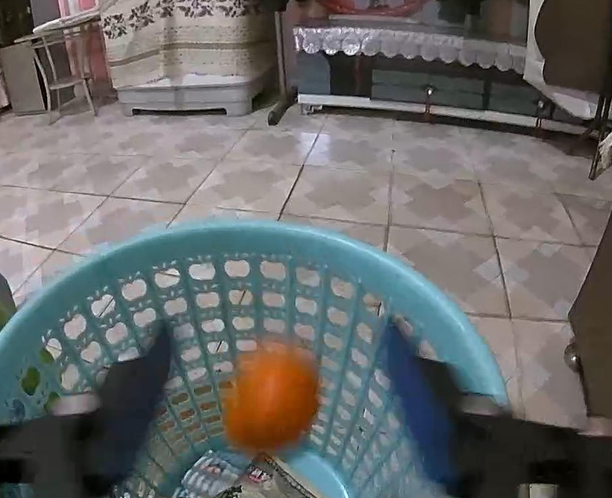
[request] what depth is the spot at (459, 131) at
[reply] 166.4 centimeters
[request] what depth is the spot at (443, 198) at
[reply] 123.8 centimeters
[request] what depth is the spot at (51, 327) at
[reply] 20.4 centimeters
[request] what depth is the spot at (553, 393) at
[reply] 67.8 centimeters
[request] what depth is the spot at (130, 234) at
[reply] 111.1 centimeters
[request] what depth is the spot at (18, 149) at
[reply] 171.2 centimeters
